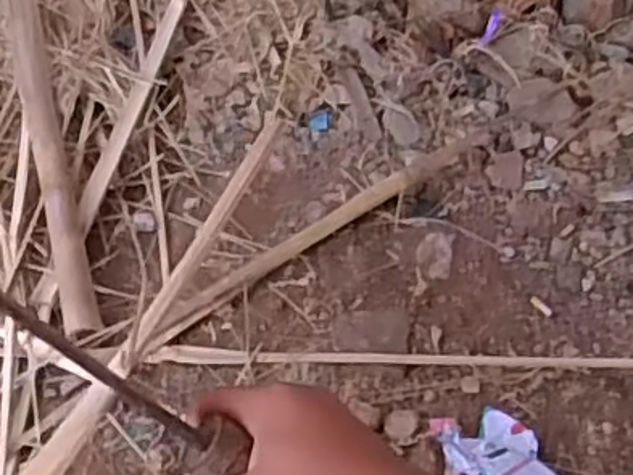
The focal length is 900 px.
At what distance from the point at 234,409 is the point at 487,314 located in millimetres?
588

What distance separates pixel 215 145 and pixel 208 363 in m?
0.31

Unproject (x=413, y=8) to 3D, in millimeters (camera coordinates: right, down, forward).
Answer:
(123, -291, 1165)

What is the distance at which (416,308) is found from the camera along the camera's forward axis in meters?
0.95

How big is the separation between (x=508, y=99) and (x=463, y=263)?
24.2cm

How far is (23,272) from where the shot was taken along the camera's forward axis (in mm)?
930

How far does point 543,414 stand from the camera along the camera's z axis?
2.909 ft

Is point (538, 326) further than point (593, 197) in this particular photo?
No

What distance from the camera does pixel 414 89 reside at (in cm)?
111.9

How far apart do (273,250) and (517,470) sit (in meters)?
0.34

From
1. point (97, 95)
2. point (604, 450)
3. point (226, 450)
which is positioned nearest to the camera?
point (226, 450)

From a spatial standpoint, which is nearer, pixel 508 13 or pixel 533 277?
pixel 533 277

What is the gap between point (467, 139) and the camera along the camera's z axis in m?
1.08

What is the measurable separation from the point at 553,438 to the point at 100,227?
1.728 ft

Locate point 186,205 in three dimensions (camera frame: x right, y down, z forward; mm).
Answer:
(-150, -37, 1028)

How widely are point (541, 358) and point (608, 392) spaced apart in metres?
0.07

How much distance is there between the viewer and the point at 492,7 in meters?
1.18

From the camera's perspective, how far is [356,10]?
1.15 m

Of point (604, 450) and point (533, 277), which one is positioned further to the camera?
point (533, 277)

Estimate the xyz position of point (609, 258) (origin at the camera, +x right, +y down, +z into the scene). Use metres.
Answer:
(0.321, 0.024, 0.996)

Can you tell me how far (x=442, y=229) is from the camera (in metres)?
1.02

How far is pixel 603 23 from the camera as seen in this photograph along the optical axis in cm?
117.5

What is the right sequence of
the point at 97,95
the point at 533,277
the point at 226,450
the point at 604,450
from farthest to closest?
the point at 97,95 → the point at 533,277 → the point at 604,450 → the point at 226,450
